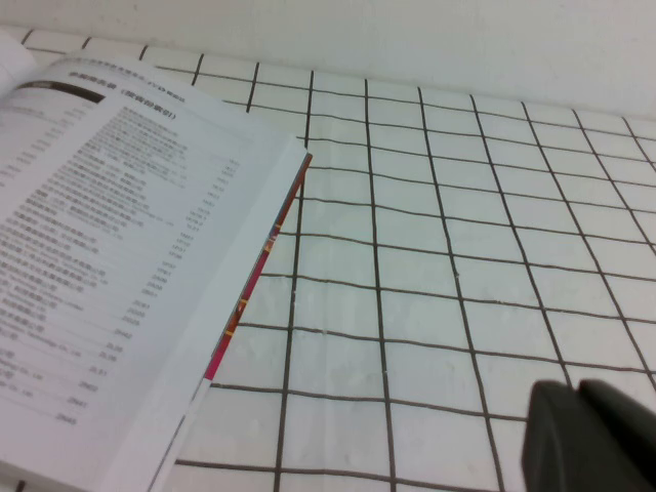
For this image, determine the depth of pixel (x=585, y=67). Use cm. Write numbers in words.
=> Fifty-six centimetres.
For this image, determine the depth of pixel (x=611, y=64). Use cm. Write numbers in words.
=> Fifty-six centimetres.
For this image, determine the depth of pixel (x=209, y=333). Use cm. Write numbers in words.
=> Twenty-nine centimetres.
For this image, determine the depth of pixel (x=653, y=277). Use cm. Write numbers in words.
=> Forty-one centimetres.
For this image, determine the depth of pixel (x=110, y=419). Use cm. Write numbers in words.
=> Twenty-four centimetres.
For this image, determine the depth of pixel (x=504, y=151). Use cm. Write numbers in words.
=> Fifty centimetres.
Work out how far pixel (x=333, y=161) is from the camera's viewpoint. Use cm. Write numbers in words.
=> Forty-five centimetres.
